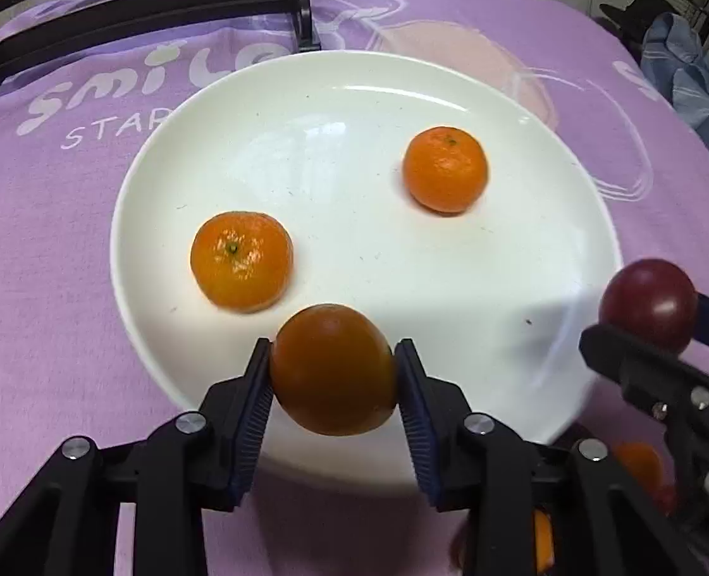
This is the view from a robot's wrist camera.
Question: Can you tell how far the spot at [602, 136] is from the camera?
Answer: 254 millimetres.

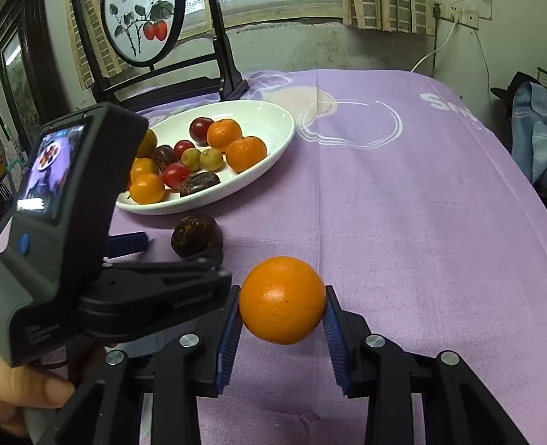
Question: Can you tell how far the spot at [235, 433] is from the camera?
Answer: 112 millimetres.

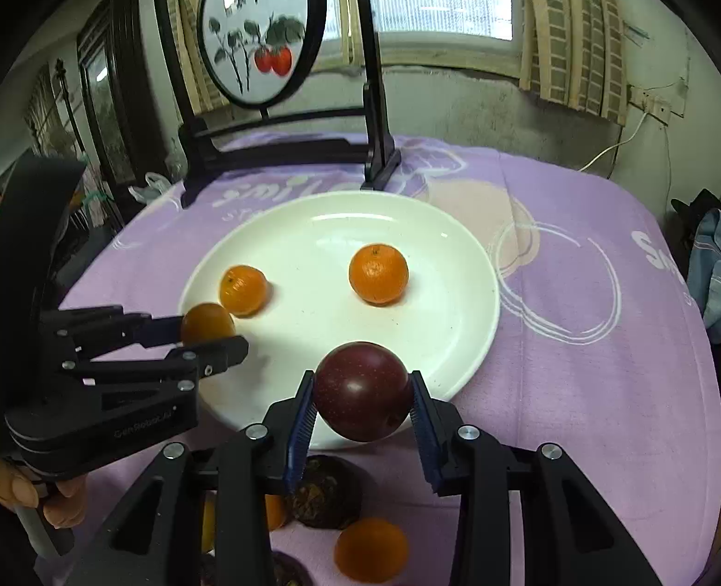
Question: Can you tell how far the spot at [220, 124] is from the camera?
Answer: 1013 millimetres.

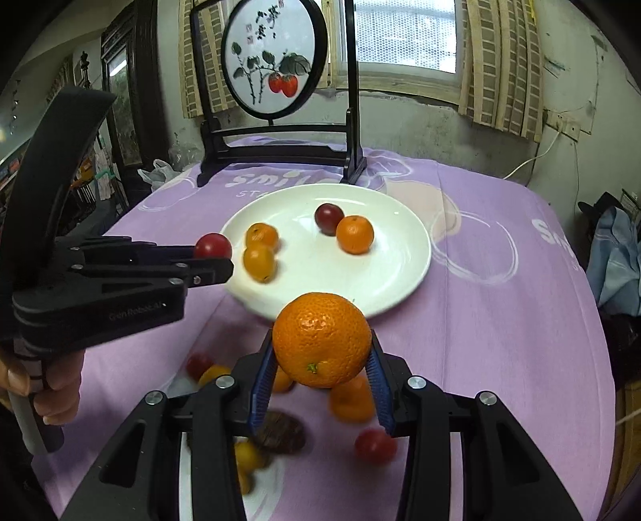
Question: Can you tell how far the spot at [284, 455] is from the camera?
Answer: 150 millimetres.

